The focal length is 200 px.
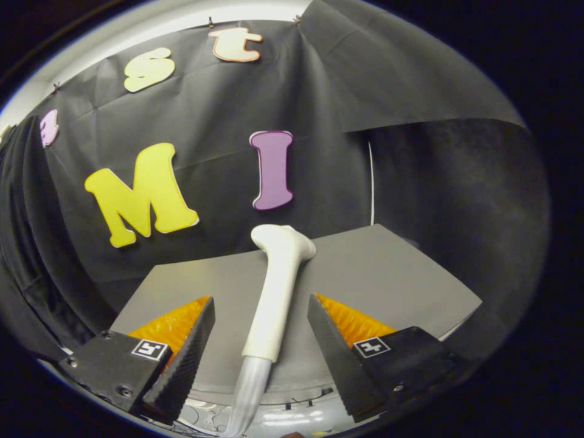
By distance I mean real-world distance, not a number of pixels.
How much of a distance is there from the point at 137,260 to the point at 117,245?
10.0 cm

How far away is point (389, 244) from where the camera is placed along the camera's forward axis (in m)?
0.309

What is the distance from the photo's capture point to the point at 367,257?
0.286 meters

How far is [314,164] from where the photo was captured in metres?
0.604

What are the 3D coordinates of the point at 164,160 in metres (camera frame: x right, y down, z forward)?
(-0.374, -0.208, 0.472)

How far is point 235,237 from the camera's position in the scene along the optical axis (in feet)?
2.058

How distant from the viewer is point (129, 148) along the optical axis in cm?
41.4

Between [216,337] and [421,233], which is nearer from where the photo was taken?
[216,337]

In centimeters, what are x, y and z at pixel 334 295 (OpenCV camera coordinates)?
(5.6, 10.6, 22.0)

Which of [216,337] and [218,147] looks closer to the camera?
[216,337]

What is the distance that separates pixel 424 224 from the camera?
43.7cm

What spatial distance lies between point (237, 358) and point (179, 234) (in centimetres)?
53.1

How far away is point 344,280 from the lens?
0.243 m

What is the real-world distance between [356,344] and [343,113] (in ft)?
2.095

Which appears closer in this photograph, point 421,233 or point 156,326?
point 156,326

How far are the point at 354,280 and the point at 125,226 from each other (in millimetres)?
666

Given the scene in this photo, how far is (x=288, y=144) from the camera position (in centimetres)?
57.5

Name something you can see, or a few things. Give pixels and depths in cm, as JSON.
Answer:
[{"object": "grey bench", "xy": [391, 274], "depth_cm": 23.6}]
